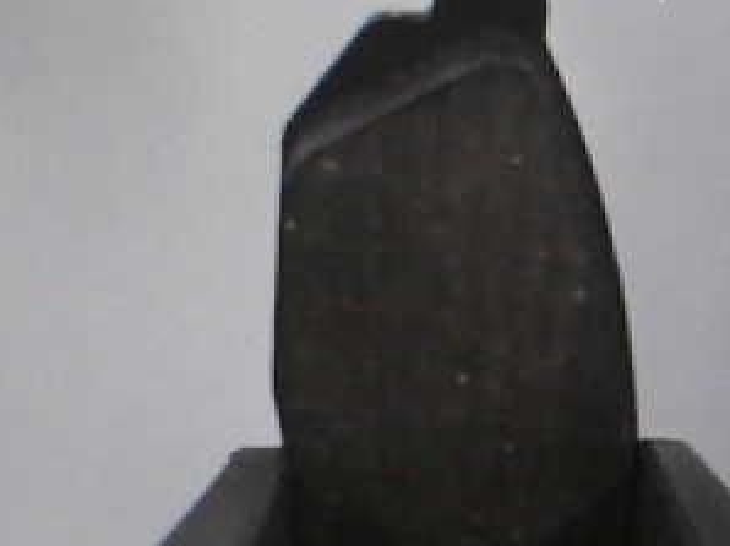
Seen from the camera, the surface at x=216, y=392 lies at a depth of 161.4 cm.
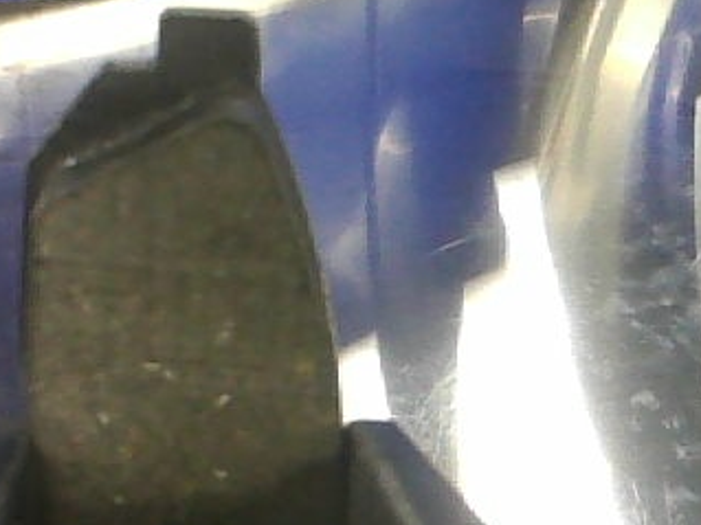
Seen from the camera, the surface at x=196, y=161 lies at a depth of 10.4 cm.
